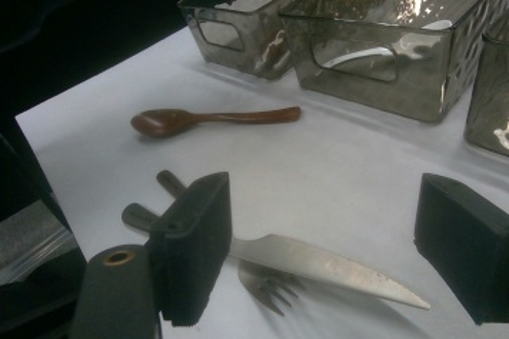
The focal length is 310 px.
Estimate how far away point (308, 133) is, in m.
0.274
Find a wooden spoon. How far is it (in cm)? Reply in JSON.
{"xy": [157, 123], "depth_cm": 31.4}
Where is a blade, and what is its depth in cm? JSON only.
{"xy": [276, 252], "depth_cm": 18.4}
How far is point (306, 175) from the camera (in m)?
0.241
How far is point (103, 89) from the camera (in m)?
0.442
